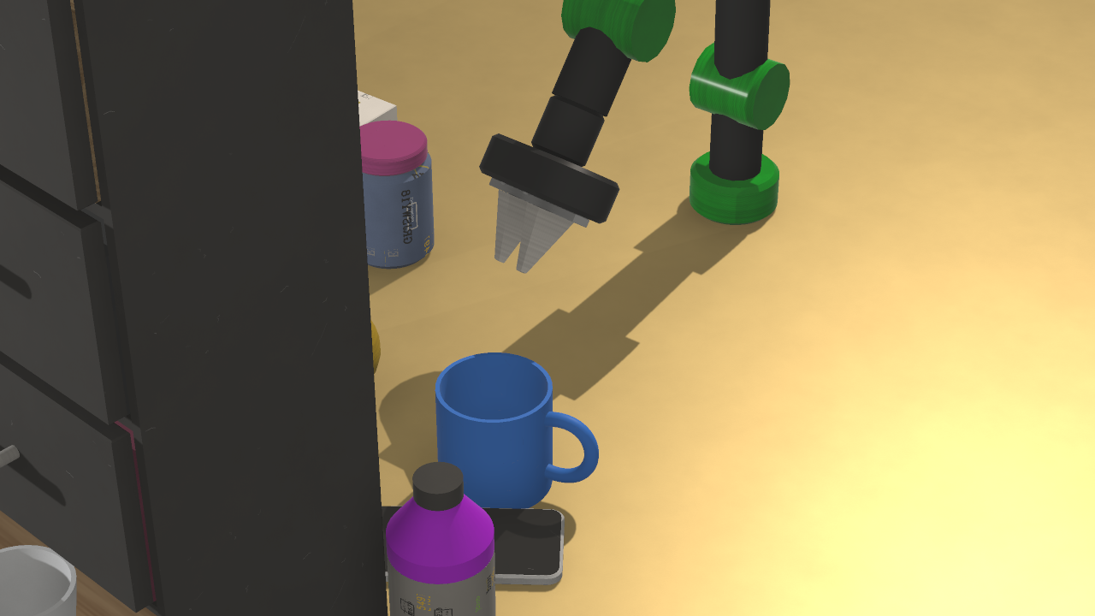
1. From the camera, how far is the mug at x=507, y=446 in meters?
1.43
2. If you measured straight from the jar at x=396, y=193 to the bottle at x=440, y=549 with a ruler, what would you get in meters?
0.45
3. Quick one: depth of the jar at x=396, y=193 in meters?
1.67
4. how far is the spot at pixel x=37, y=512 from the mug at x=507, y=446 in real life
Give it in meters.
0.34
